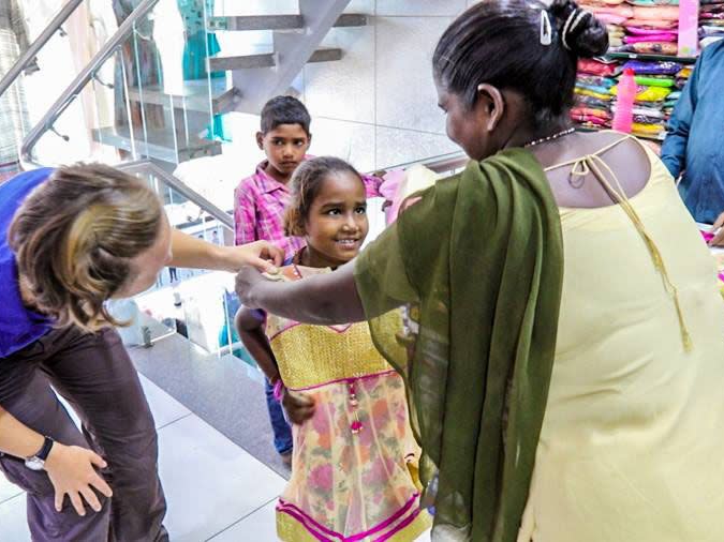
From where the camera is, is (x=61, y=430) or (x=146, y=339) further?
(x=146, y=339)

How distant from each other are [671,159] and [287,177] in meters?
1.41

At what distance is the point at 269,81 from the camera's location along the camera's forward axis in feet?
13.6

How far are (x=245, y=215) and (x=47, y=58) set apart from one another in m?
3.19

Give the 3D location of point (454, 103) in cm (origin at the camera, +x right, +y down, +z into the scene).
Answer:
(13, -23, 86)

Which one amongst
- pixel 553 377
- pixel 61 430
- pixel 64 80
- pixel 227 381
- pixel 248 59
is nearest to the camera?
pixel 553 377

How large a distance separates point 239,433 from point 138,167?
112 cm

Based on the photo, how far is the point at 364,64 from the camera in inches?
185

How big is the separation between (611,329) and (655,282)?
90 millimetres

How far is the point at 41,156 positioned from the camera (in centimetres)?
371

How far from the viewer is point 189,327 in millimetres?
2863

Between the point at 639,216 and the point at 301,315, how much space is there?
1.70 feet

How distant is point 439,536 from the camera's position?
93 cm

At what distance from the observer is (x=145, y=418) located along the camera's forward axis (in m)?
1.66

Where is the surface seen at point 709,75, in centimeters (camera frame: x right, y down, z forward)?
(121, -68, 215)

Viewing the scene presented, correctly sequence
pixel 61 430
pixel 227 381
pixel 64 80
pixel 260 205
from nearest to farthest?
pixel 61 430 → pixel 260 205 → pixel 227 381 → pixel 64 80

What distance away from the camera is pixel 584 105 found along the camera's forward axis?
3.56 meters

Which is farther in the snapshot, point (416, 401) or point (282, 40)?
point (282, 40)

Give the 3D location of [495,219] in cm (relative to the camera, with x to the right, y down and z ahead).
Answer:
(16, -6, 75)

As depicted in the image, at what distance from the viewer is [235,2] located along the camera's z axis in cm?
472

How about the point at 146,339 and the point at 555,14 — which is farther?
the point at 146,339

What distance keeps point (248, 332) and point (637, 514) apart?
921 mm

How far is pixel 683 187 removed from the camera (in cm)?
227
